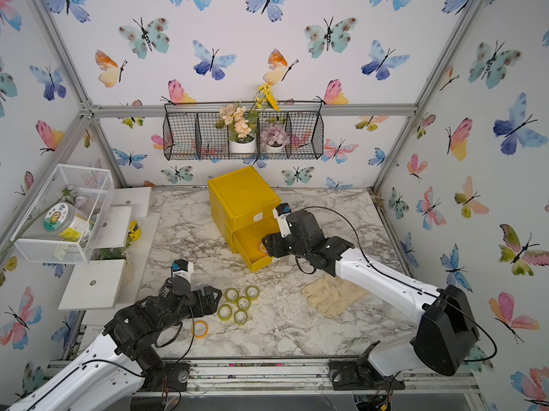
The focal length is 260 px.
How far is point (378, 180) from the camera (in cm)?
121.8
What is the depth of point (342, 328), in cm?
84.4
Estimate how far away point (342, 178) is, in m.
1.22
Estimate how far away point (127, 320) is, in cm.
51.4
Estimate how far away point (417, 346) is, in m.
0.46
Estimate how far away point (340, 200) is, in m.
1.20
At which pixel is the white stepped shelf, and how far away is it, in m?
(134, 231), 0.997 m
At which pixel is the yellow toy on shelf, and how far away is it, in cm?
(134, 229), 99.2 cm
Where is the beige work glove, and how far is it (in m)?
(331, 296), 0.900 m
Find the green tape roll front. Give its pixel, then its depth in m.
(240, 316), 0.864 m
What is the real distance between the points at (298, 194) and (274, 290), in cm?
48.8
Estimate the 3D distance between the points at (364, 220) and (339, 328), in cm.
49.0
